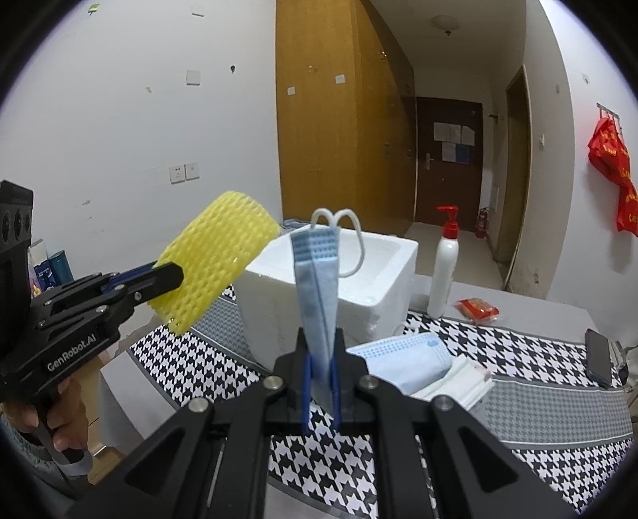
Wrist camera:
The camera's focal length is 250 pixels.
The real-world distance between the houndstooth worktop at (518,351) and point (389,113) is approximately 2132 mm.
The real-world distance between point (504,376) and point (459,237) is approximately 3359 mm.
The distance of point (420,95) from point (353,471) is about 4180 mm.
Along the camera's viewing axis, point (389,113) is 1761 mm out.
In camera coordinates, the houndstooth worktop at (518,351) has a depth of 296 mm.
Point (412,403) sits 70 mm from the camera.
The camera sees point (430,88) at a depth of 2650 mm.
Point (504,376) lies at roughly 263 mm from the camera.
